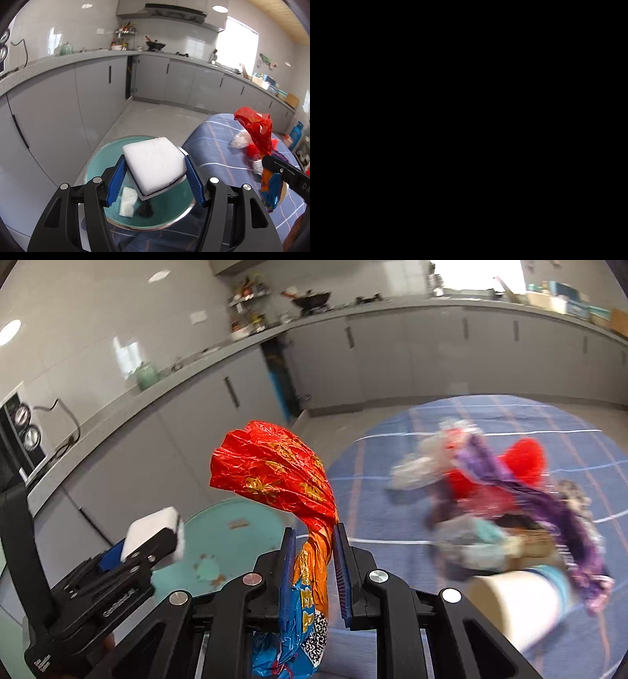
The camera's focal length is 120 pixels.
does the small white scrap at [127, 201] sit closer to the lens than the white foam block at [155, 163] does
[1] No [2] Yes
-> [1] No
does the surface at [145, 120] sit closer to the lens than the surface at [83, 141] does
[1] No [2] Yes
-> [1] No
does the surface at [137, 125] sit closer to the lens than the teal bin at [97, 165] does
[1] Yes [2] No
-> [2] No
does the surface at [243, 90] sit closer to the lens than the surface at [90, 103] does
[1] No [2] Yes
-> [1] No
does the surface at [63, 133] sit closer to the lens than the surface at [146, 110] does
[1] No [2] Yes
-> [2] Yes
